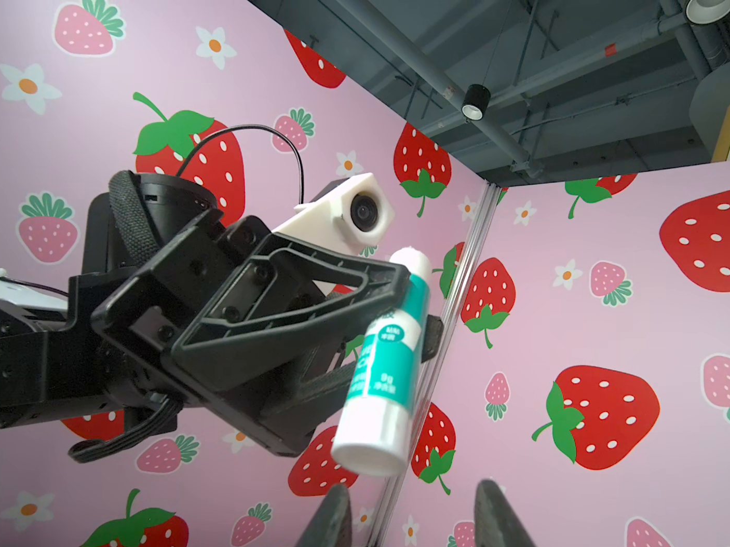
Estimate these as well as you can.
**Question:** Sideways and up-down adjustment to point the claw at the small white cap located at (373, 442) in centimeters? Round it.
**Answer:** left by 1, up by 2

